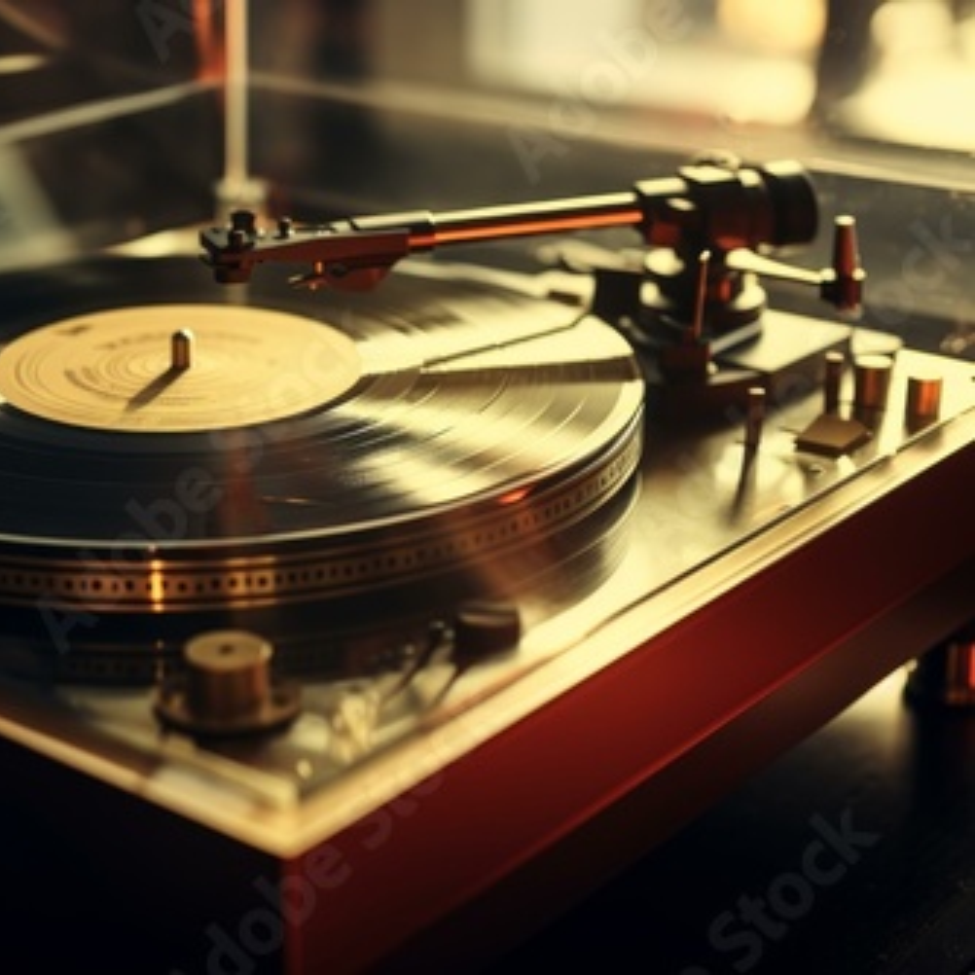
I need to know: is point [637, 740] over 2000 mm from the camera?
no
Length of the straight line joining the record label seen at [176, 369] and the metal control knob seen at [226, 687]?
223 mm
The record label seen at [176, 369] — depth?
1100 mm
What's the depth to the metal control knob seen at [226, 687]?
895 mm
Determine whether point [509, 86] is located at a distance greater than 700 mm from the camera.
yes
